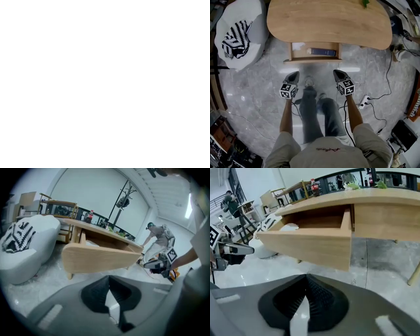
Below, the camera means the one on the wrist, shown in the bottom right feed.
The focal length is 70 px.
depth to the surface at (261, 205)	174 cm
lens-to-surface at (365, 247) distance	59 cm
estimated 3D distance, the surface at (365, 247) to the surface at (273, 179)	207 cm
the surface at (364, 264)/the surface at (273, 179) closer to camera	the surface at (364, 264)
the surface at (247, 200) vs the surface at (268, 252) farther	the surface at (247, 200)
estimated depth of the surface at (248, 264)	76 cm
